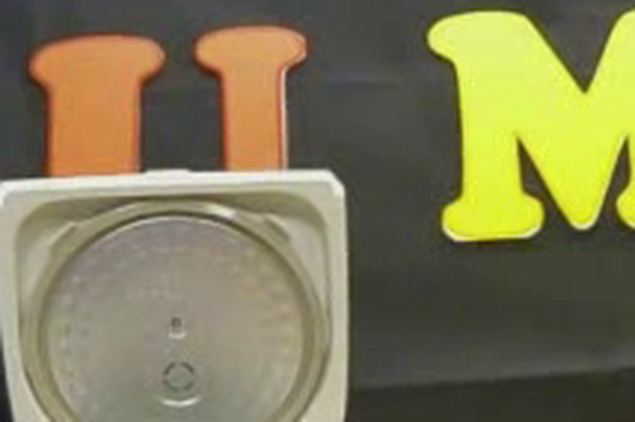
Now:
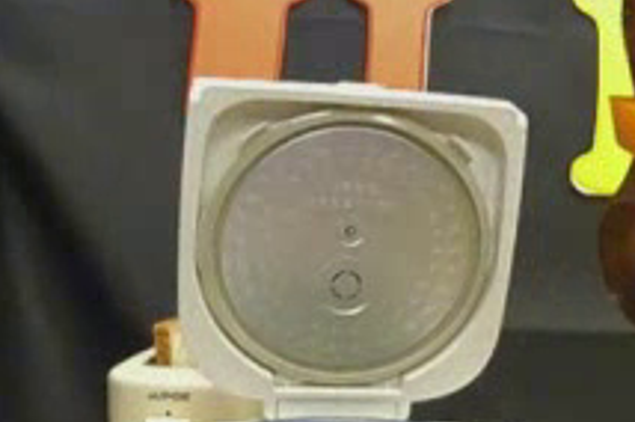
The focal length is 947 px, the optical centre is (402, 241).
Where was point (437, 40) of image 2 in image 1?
[293, 99]
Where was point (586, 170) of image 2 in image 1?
[459, 217]
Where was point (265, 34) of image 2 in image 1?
[120, 111]
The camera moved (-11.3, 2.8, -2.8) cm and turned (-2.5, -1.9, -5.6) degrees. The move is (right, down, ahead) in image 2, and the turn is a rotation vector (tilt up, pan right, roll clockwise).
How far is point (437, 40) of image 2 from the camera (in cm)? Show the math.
Same point in image 1: (293, 99)
Lens distortion: too large to triangulate
Depth by eye ≈ 108.3 cm
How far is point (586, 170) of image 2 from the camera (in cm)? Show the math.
Same point in image 1: (459, 217)
Lens distortion: too large to triangulate
Depth by eye ≈ 106.6 cm
